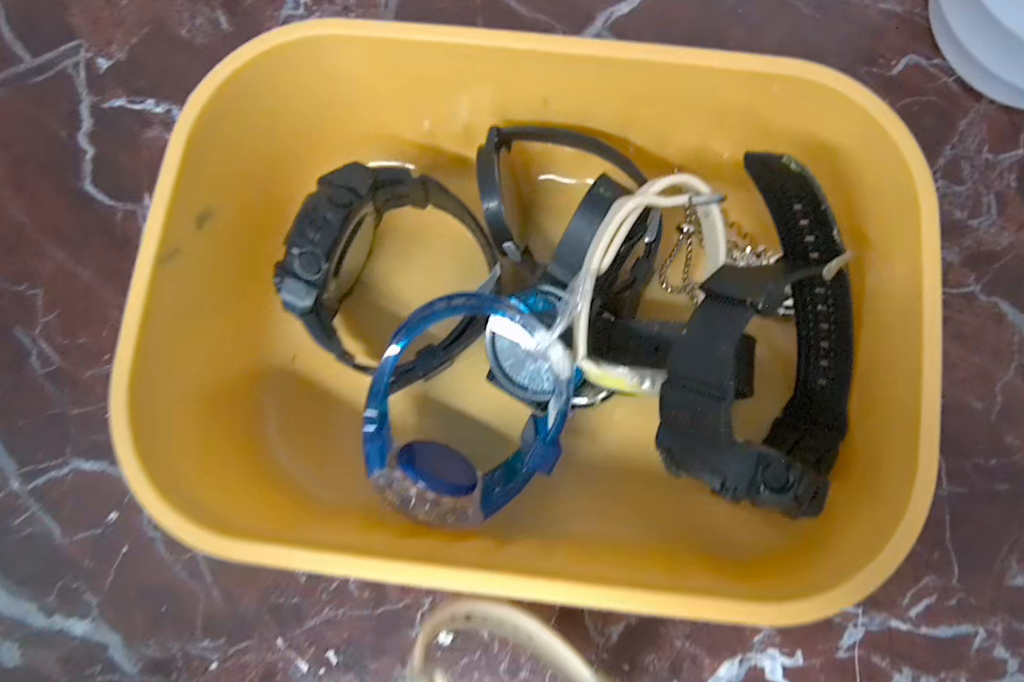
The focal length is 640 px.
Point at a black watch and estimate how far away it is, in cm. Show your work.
Position in the image: (774, 474)
Edge pixels: (726, 498), (820, 188)
Size in pixels = sqrt((820 - 726)^2 + (498 - 188)^2) = 324 px
True size ≈ 9.2 cm
Depth = focal length * true size / size in pixels = 640 * 9.2 / 324 = 18.2 cm
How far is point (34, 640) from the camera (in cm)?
24.1
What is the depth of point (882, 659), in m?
0.24
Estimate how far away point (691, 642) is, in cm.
23.7
